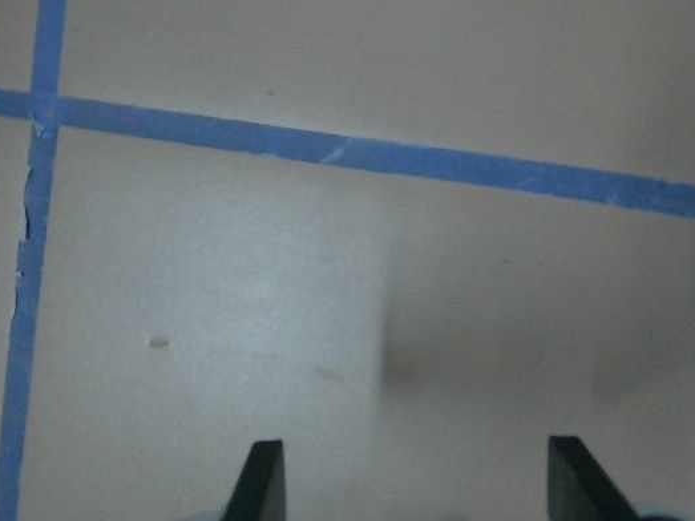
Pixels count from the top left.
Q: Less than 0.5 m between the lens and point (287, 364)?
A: Yes.
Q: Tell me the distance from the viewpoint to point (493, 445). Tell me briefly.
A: Point (493, 445) appears at a camera distance of 0.20 m.
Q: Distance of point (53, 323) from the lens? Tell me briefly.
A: From the viewpoint of this photo, point (53, 323) is 0.22 m away.
